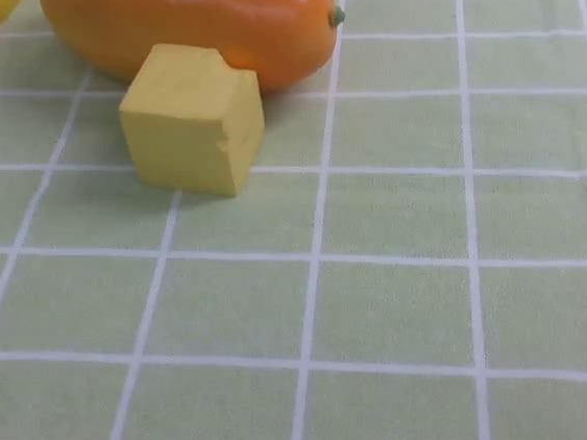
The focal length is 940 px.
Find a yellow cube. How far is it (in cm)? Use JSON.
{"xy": [194, 120], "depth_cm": 29.2}
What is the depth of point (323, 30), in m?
0.318
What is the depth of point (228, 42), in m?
0.313
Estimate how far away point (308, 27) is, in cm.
31.4
